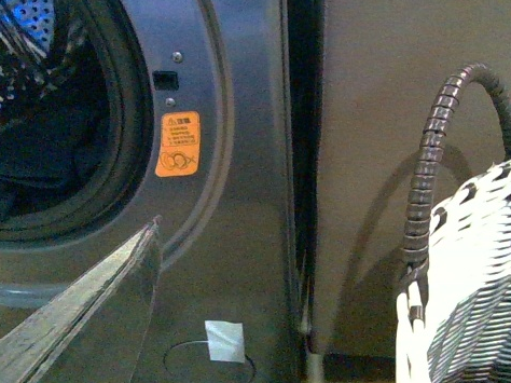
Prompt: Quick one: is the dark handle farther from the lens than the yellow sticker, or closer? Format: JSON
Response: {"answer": "closer"}

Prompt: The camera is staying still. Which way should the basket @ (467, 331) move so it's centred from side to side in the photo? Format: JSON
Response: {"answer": "left"}

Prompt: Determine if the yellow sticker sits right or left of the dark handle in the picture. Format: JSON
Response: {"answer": "left"}

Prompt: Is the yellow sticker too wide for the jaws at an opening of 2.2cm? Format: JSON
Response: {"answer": true}

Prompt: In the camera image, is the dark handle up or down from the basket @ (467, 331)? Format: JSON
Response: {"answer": "up"}

